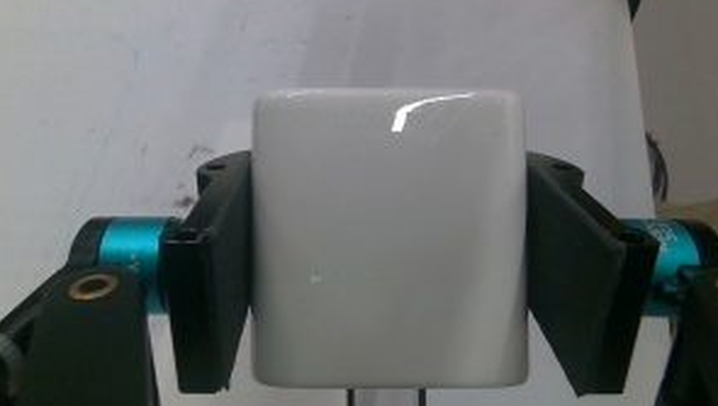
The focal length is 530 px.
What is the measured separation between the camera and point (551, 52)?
0.320 m

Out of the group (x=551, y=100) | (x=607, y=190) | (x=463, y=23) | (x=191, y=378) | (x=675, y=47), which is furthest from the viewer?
(x=675, y=47)

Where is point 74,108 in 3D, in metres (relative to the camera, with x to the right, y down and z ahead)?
(-0.180, -0.060, 0.323)

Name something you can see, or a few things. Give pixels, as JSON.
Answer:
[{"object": "white charger", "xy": [388, 239]}]

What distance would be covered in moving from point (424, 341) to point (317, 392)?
13.6cm

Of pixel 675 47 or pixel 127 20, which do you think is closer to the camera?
pixel 127 20

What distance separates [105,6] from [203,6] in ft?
0.237

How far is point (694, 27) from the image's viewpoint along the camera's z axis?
3.612 ft

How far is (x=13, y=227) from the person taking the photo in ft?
0.940

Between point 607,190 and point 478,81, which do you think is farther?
point 478,81

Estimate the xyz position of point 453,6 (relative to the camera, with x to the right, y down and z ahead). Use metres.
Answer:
(0.061, -0.128, 0.342)

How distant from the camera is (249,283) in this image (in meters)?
0.091

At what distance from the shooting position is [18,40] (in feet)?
1.157

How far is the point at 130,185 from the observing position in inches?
11.58

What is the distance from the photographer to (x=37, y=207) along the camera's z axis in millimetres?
291

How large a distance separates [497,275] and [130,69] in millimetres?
315

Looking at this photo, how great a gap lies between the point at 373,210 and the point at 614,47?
0.296 m

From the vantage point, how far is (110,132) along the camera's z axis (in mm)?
312
